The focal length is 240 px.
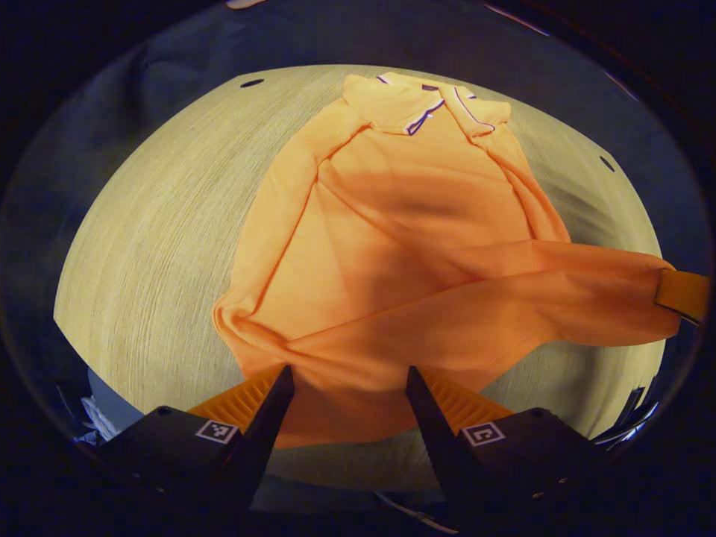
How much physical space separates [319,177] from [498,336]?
0.664 ft

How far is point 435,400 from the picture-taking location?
98mm

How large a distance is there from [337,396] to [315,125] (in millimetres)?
297

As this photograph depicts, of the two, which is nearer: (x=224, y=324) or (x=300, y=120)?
(x=224, y=324)

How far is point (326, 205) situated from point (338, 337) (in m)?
0.113

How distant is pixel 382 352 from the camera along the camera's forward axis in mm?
140

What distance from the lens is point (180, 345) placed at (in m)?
0.141

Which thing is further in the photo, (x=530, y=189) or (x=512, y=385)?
(x=530, y=189)

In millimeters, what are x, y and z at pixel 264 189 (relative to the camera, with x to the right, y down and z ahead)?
(-83, -80, 190)

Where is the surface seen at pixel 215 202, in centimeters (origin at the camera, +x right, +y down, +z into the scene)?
(-13.3, -7.2, 18.9)

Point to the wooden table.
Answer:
[159, 246]

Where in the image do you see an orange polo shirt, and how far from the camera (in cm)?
[397,224], 17.4 cm

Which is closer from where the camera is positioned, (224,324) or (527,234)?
(224,324)

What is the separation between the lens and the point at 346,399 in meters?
0.131

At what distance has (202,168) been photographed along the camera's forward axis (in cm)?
20.9

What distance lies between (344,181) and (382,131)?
0.097 meters

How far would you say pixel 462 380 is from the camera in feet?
0.433

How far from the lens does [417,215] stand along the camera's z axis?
177mm

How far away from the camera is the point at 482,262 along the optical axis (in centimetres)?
16.2
